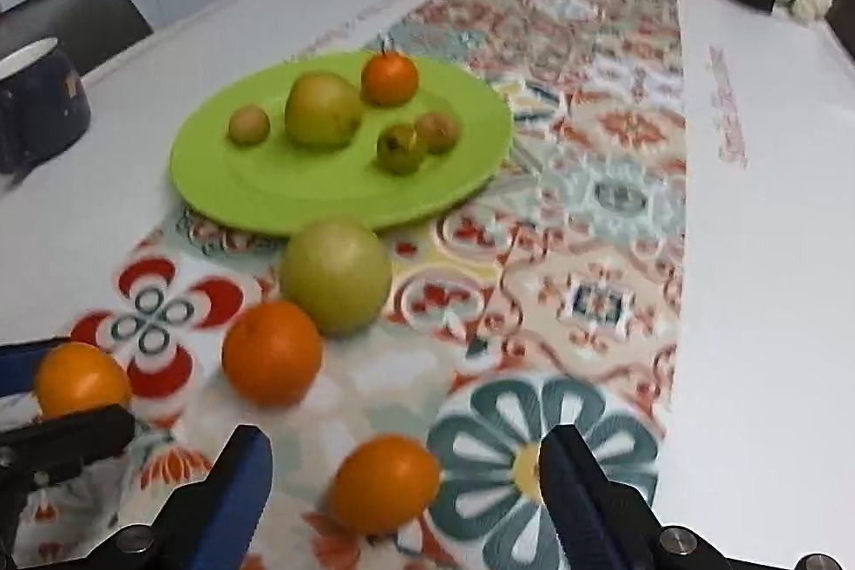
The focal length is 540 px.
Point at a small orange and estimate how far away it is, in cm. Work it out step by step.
Position in the image: (385, 485)
Opposite edges: (349, 454), (414, 519)
Apparent size = √((414 - 349)² + (519 - 454)²) = 92 px
True size ≈ 3.0 cm
Depth = focal length × true size / apparent size = 540 × 3.0 / 92 = 17.6 cm
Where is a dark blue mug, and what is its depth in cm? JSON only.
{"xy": [36, 112], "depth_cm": 33.4}
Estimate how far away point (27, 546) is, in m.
0.166
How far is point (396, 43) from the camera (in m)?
0.466
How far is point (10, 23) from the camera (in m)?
0.440
